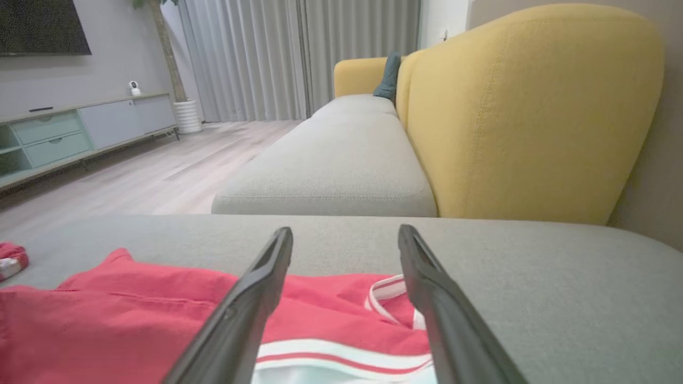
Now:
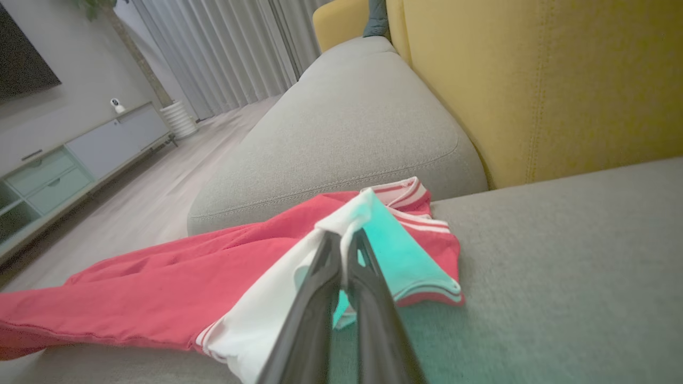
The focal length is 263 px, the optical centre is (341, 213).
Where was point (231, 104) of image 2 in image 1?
[239, 116]
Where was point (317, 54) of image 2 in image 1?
[330, 97]
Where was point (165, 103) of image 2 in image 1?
[179, 98]
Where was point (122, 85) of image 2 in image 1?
[145, 71]
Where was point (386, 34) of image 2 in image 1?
[392, 98]
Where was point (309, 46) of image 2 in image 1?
[324, 88]
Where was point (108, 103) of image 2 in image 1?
[126, 83]
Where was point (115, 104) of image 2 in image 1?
[133, 86]
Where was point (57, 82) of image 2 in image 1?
[88, 52]
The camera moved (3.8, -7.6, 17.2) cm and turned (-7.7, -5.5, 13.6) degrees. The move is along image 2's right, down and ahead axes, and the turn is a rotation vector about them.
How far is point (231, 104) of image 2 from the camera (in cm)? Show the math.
Same point in image 1: (239, 116)
Lens distortion: small
Corrected for the turn = (239, 116) rotated by (7.7, 5.5, -13.6) degrees = (238, 103)
Parallax in x = 238 - 231 = 7 px, too small to triangulate
Depth ≈ 359.3 cm
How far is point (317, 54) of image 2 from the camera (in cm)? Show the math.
Same point in image 1: (330, 97)
Lens distortion: small
Corrected for the turn = (330, 97) rotated by (7.7, 5.5, -13.6) degrees = (322, 56)
Parallax in x = 322 - 317 = 5 px, too small to triangulate
Depth ≈ 315.8 cm
